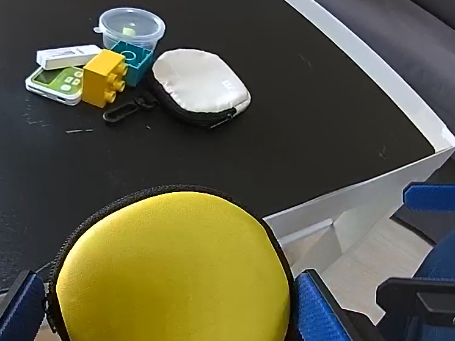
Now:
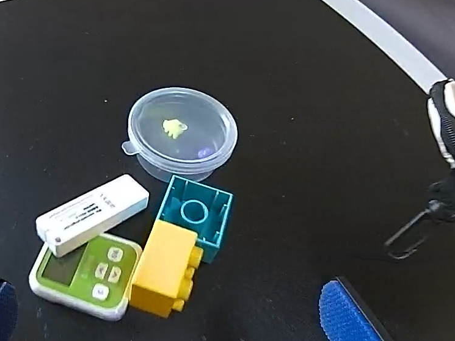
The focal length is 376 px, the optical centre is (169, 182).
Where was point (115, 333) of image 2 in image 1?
[71, 112]
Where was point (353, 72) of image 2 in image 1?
[276, 28]
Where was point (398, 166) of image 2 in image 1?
[294, 76]
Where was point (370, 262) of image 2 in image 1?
[253, 113]
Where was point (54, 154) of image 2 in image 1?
[53, 38]
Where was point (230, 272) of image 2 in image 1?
[148, 96]
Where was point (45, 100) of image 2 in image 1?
[52, 15]
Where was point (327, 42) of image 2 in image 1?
[261, 10]
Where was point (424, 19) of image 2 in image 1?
[371, 16]
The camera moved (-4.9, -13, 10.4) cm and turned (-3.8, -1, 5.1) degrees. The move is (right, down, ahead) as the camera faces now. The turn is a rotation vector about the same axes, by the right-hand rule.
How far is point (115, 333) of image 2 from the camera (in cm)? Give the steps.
In image 1: (71, 112)
Lens distortion: too large to triangulate
Depth by eye ≈ 15.8 cm
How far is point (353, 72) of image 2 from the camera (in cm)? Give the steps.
In image 1: (276, 28)
Lens distortion: too large to triangulate
Depth by eye ≈ 30.8 cm
